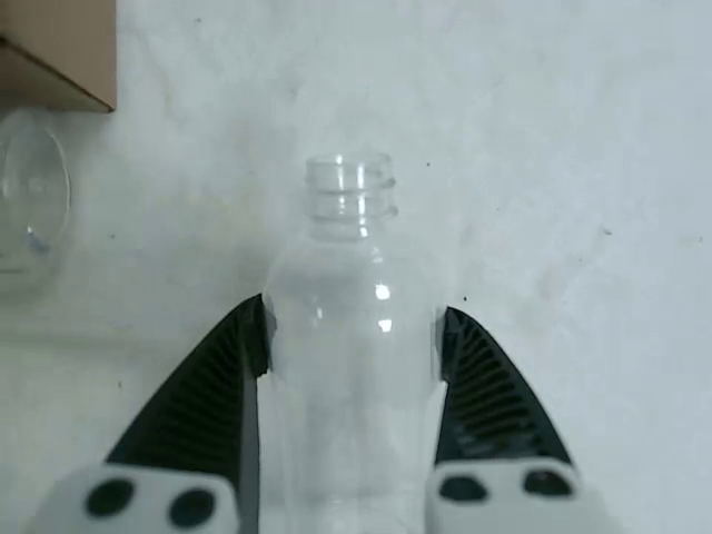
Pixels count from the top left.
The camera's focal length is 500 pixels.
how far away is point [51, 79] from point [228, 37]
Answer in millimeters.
Around 53 mm
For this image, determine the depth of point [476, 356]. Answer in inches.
Around 4.4 in
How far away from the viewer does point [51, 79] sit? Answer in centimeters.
Around 11.8 cm
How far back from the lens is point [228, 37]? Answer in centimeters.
Around 15.1 cm
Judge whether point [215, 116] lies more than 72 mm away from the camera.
Yes
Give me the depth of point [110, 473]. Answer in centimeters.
Around 7.9 cm
